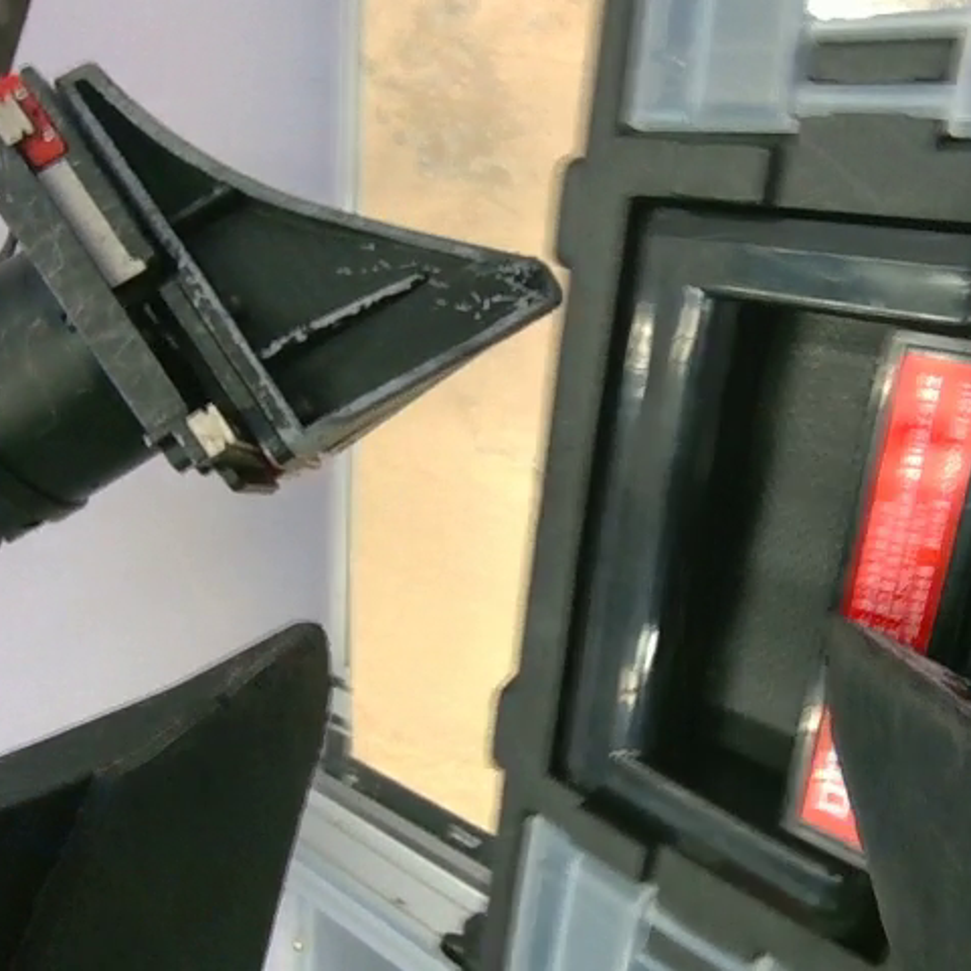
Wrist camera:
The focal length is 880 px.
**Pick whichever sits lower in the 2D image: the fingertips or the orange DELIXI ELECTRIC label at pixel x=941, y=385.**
the fingertips

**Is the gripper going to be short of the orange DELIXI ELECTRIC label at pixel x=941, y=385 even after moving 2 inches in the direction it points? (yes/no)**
no

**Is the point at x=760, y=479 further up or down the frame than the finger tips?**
up

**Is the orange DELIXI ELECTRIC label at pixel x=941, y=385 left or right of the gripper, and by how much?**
2.3 inches to the right

